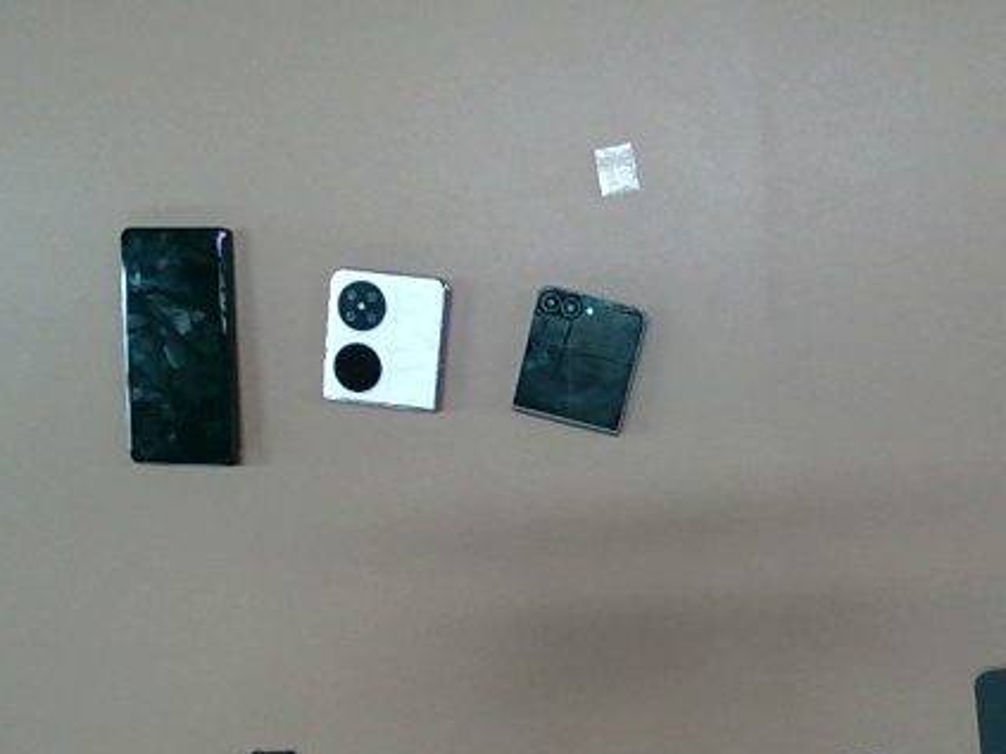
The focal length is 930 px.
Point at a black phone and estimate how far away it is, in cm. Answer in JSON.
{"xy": [179, 269], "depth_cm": 59.9}
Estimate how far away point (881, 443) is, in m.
0.600
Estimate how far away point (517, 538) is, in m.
0.621
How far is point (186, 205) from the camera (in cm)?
60.3
